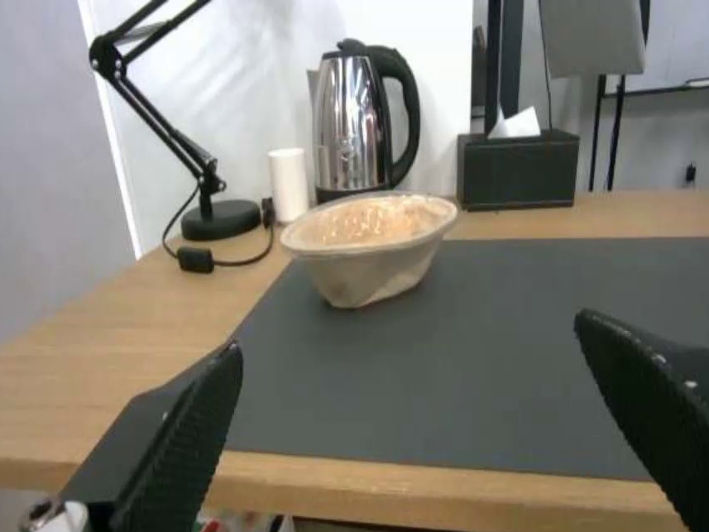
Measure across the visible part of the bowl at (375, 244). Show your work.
Actual span ≈ 12.9 cm
Endpoints: (360, 195), (392, 296)
Apparent span = √((392 − 360)² + (296 − 195)²) = 106 px
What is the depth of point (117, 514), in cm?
6.6
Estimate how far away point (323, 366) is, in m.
0.336
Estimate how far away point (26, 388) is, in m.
0.341
